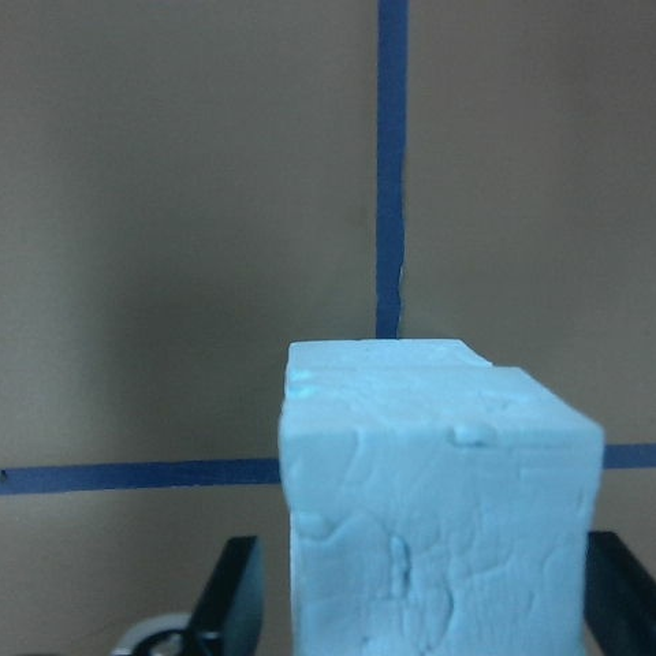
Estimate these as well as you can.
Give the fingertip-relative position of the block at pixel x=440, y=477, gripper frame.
The move is 0.2 cm to the right, 3.0 cm up and 2.7 cm back.

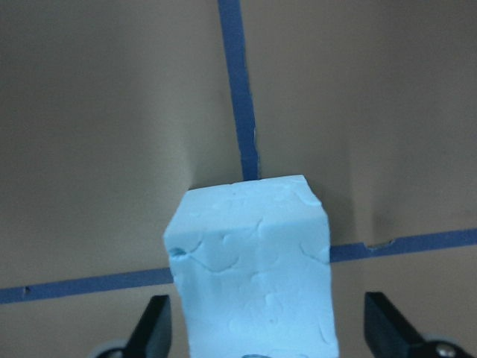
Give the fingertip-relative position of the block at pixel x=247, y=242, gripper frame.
The move is 0.9 cm to the left, 3.9 cm up and 3.3 cm back.

